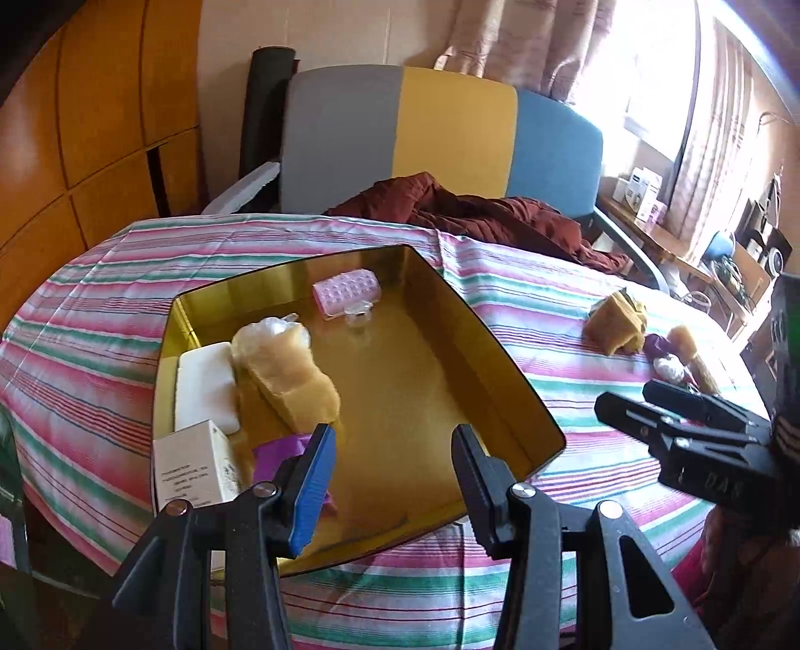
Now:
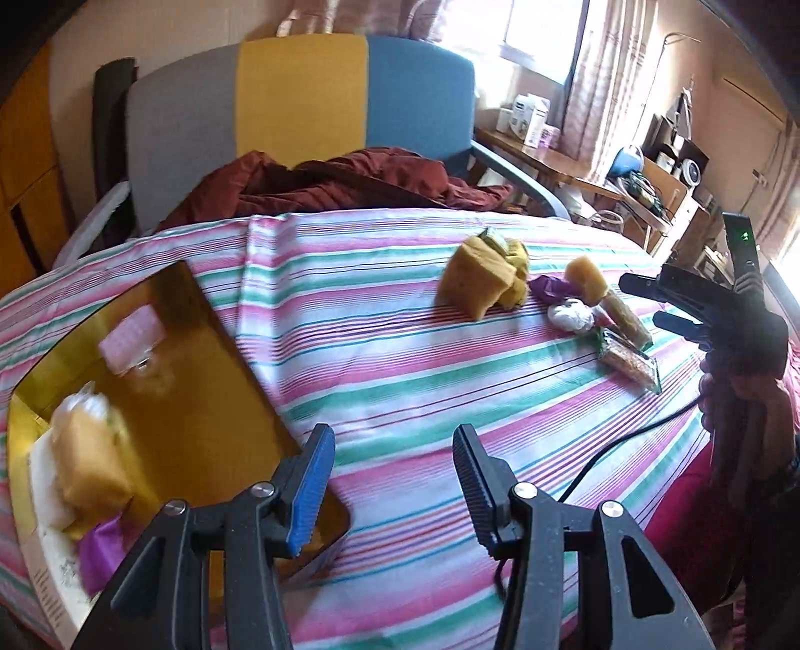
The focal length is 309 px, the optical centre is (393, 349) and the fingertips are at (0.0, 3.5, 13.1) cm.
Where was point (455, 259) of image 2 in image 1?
[604, 305]
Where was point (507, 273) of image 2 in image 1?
[637, 324]
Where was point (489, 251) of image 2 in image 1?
[627, 304]
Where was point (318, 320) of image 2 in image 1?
[507, 325]
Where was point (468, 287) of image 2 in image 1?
[608, 329]
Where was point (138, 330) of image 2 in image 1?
[357, 286]
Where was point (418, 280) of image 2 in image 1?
[570, 316]
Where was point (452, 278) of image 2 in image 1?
[599, 319]
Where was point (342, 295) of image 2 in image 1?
[519, 312]
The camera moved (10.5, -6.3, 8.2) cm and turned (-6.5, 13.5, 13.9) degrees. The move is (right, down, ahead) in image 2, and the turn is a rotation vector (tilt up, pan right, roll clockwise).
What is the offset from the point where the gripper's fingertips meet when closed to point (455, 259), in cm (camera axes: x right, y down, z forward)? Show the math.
In image 1: (604, 305)
Lens distortion: too large to triangulate
Estimated depth ≈ 28.1 cm
Right of the camera ≈ 5.9 cm
Down from the camera ≈ -8.6 cm
Offset = (right, down, depth) − fingertips = (5.9, -8.6, 28.1) − (0.0, 3.5, 13.1) = (5.9, -12.1, 15.0) cm
Between the fingers? no
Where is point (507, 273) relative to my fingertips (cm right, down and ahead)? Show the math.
In image 1: (637, 324)
Lens distortion: too large to triangulate
Estimated depth ≈ 27.1 cm
Right of the camera ≈ 10.8 cm
Down from the camera ≈ -7.2 cm
Offset = (right, down, depth) − fingertips = (10.8, -7.2, 27.1) − (0.0, 3.5, 13.1) = (10.8, -10.7, 14.0) cm
Between the fingers? no
